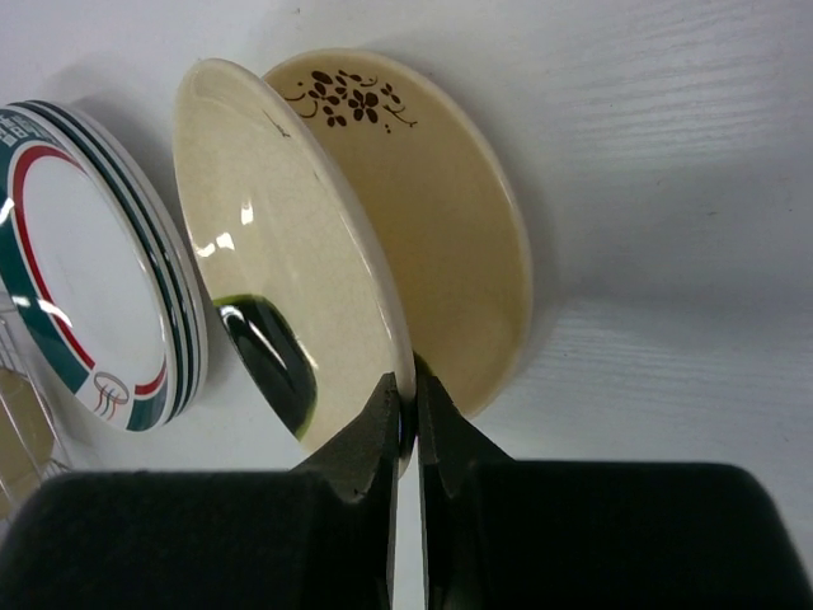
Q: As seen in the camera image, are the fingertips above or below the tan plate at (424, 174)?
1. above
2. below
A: 2
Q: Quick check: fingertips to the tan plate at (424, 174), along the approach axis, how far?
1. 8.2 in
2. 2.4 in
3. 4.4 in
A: 2
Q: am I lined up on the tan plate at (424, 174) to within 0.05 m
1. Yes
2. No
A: 1
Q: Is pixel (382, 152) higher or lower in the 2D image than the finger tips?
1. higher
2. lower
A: 1
